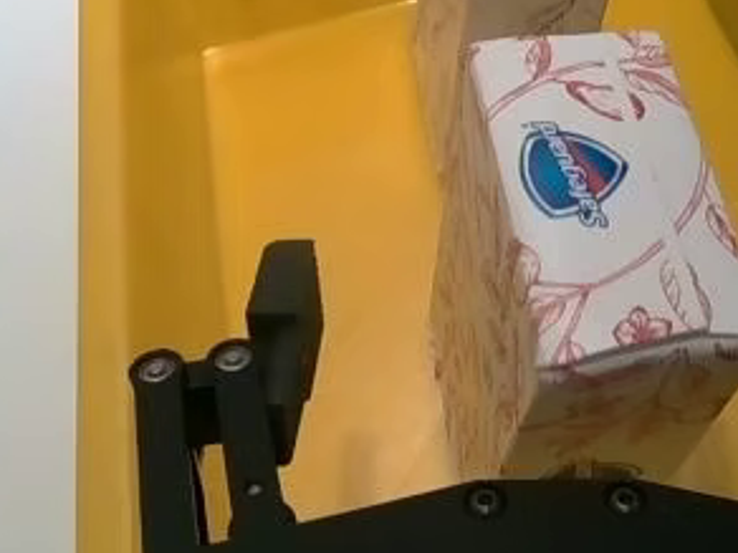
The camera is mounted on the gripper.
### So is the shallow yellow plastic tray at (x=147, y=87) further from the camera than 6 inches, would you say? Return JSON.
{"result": true}

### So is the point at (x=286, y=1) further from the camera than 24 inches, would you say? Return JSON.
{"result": false}

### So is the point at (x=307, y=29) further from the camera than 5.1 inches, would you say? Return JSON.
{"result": true}

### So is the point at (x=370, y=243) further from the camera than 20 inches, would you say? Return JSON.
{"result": false}

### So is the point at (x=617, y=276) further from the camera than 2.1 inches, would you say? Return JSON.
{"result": true}

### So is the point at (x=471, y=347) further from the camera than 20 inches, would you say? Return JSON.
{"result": false}

